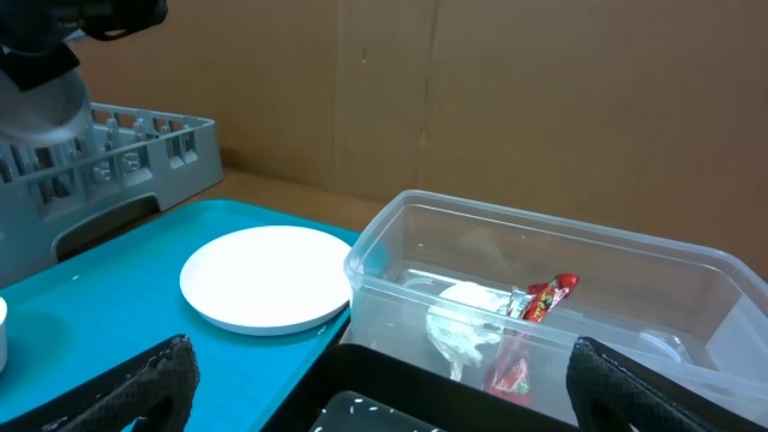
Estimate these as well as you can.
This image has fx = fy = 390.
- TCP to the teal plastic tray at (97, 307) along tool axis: 22.5 centimeters
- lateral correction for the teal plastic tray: left
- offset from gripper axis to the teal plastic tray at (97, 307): left: 27.3 centimeters; down: 16.4 centimeters
